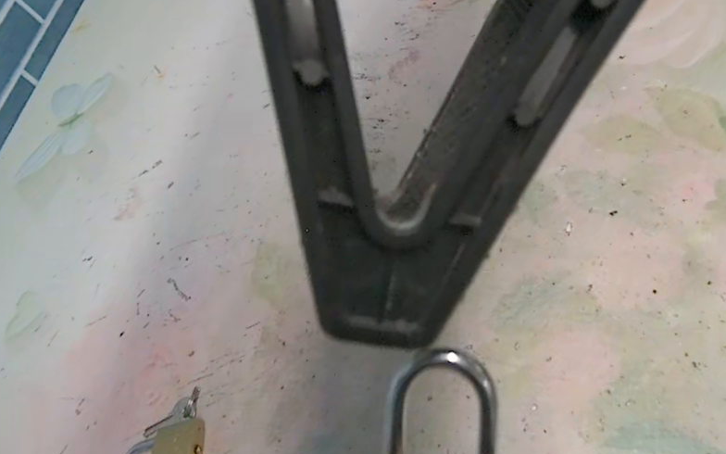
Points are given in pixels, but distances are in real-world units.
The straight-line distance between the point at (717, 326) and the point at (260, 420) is 23.3 centimetres.
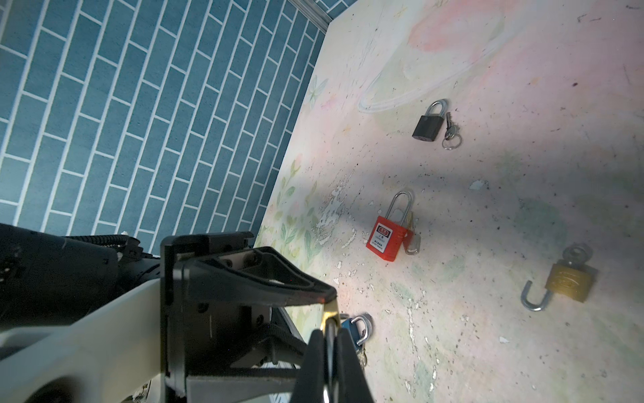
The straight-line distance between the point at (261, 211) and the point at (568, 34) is 74.2 centimetres.
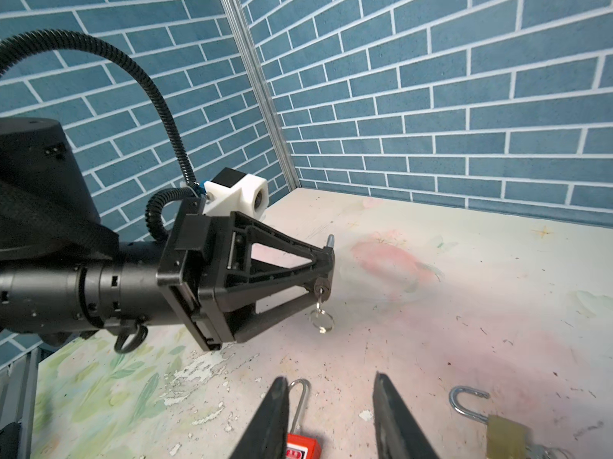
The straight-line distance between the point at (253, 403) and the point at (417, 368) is 20.1 centimetres.
